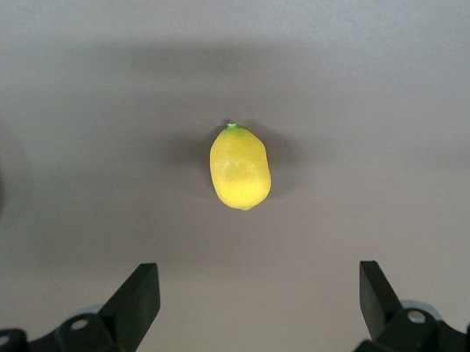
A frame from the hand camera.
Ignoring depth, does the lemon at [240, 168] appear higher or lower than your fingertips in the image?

higher

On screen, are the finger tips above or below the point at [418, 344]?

above

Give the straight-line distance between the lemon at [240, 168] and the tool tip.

17.4 centimetres

